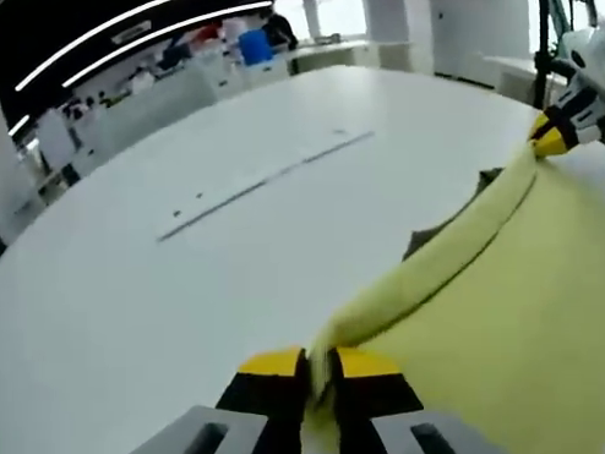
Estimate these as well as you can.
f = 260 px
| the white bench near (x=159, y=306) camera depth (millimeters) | 179 |
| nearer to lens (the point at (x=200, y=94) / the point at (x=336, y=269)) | point at (x=336, y=269) |
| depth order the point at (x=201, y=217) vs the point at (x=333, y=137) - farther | point at (x=333, y=137) |
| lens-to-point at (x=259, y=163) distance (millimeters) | 314 |
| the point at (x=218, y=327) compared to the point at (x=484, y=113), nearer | point at (x=218, y=327) |
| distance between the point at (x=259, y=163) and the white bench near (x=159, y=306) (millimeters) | 204 |
